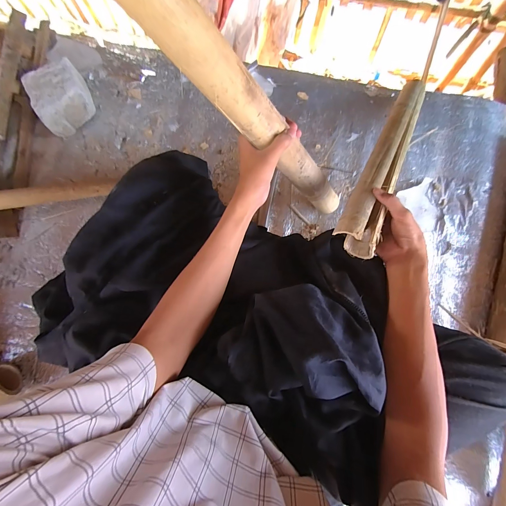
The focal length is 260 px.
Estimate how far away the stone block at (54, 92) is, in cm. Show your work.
Edge pixels: (43, 65), (74, 134)
True span ≈ 18.0 cm
Span in the image = √((74 − 43)² + (134 − 65)²) = 76 px
Distance from the camera = focal length × true span ÷ span in the image = 260 × 18.0 ÷ 76 = 61.6 cm
